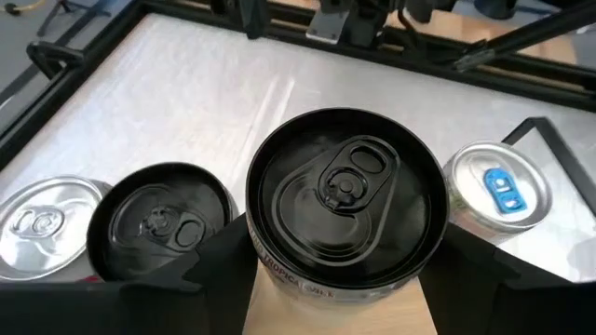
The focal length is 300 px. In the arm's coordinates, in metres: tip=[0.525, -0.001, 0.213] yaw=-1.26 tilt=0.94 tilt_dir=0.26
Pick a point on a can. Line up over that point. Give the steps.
Can: pixel (346, 209)
Going straight down, the gripper lands at: (328, 223)
Error right in the picture ≈ 0.001 m
Error up in the picture ≈ -0.010 m, ignoring height (the point only appears above the landing spot because of the viewpoint)
Picture right, in the arm's axes = (cos(yaw), sin(yaw)) = (cos(-1.26), sin(-1.26)) = (0.306, -0.952)
Picture up, in the arm's axes = (-sin(yaw), cos(yaw)) = (0.952, 0.306)
Move = error right × picture right + error up × picture up = 0.001 × (0.306, -0.952) + (-0.010) × (0.952, 0.306) = (-0.009, -0.004) m
New position = tip + move = (0.525, -0.001) + (-0.009, -0.004) = (0.516, -0.005) m
Distance to move = √((-0.009)² + (-0.004)²) = 0.010 m
Lined up before moving (within 0.02 m)? 0.010 < 0.02, so yes
